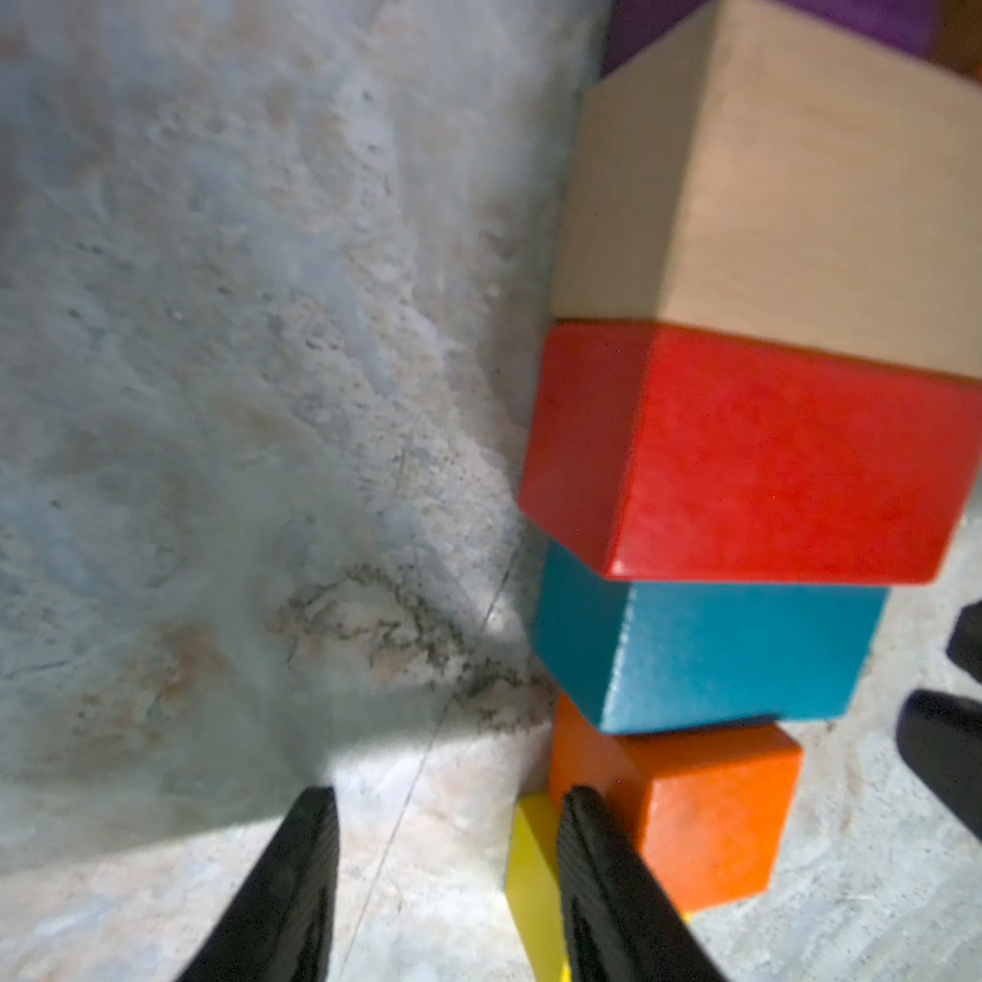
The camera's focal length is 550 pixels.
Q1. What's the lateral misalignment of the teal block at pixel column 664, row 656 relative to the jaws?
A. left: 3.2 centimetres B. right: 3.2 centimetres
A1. B

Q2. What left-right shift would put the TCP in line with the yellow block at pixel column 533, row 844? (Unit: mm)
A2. Right: 17 millimetres.

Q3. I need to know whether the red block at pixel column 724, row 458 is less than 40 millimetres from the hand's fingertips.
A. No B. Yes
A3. A

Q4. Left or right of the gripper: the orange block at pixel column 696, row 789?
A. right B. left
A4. A

